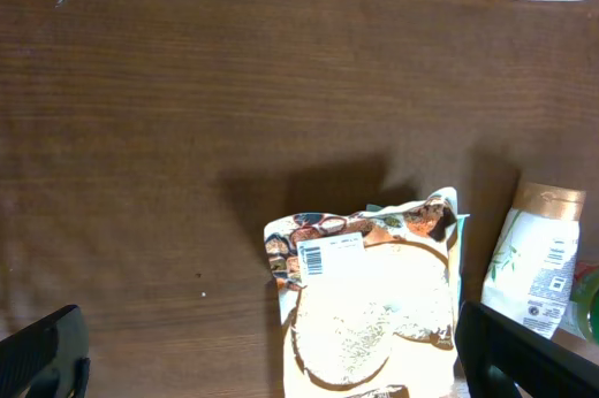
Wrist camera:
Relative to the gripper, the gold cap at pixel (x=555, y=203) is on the right.
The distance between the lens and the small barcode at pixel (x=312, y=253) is 11.0 inches.
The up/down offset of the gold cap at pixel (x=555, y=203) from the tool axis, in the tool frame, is 2.7 inches down.
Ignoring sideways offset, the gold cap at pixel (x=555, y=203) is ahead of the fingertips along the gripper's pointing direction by 7.8 inches.
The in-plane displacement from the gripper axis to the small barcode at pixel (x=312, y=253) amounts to 1.1 inches to the right and 3.6 inches down.
